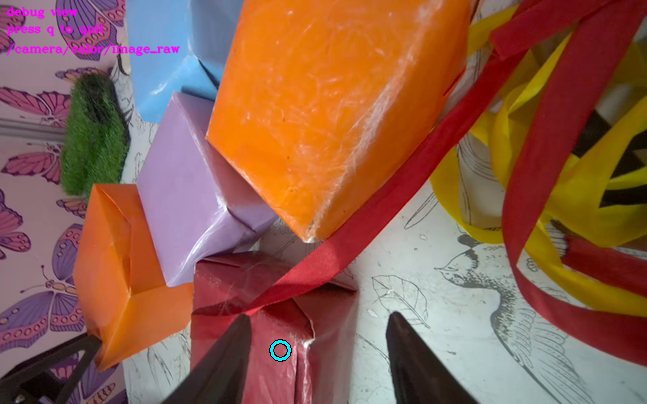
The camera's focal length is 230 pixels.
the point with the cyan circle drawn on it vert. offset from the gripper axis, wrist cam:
2.4 in down
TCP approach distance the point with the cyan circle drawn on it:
1.1 in
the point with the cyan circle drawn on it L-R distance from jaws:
1.0 in to the left
